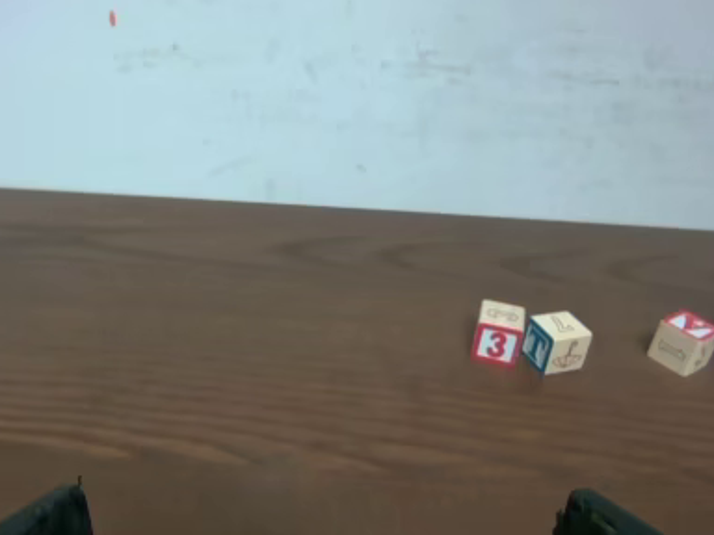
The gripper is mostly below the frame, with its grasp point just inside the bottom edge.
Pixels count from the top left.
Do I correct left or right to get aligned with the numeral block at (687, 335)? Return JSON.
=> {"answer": "right"}
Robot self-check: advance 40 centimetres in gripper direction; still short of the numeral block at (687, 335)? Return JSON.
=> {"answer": false}
